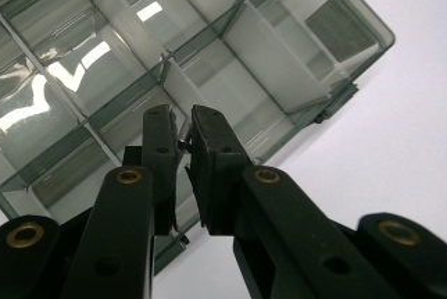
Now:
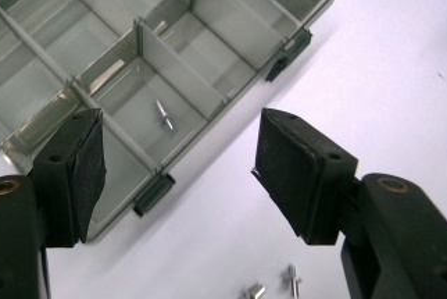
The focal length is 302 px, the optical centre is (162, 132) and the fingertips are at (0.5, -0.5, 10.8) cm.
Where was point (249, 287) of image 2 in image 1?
out of view
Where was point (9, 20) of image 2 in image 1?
[12, 33]
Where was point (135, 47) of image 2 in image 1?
[157, 77]
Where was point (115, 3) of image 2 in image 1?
[140, 27]
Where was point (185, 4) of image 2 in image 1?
[217, 32]
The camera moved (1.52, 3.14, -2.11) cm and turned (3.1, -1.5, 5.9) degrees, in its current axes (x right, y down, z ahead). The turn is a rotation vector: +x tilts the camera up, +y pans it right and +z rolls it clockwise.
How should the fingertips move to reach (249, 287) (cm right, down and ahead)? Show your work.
Match in image 1: out of view, so can't triangulate
Depth by eye ≈ 17.6 cm
Right of the camera = (x - centre x) × depth / focal length = (249 - 162) × 17.6 / 302 = 5.1 cm
Down from the camera = (y - centre y) × depth / focal length = (287 - 132) × 17.6 / 302 = 9.0 cm
From the fingertips = (right, down, depth) - fingertips = (5.1, 9.0, 17.6) - (0.5, -0.5, 10.8) = (4.6, 9.5, 6.8) cm
Between the fingers? no
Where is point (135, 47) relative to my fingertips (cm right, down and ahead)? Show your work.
Match in image 1: (157, 77)
Lens distortion: small
Corrected for the turn = (157, 77) rotated by (-3.1, 1.5, -5.9) degrees = (160, 94)
Shift in y = 94 - 47 = 47 px
Pixels from centre = 94 - 132 = -38 px
Depth = (focal length × move down - pixels from centre × move ahead) / shift = (302 × 3.14 - (-38) × (-2.11)) / 47 = (948.28 - 80.18) / 47 = 868.1 / 47 = 18.5 cm
Right of the camera = (x - centre x) × depth / focal length = (135 - 162) × 18.5 / 302 = -1.7 cm
Down from the camera = (y - centre y) × depth / focal length = (47 - 132) × 18.5 / 302 = -5.2 cm
From the fingertips = (right, down, depth) - fingertips = (-1.7, -5.2, 18.5) - (0.5, -0.5, 10.8) = (-2.2, -4.7, 7.7) cm
Between the fingers? no
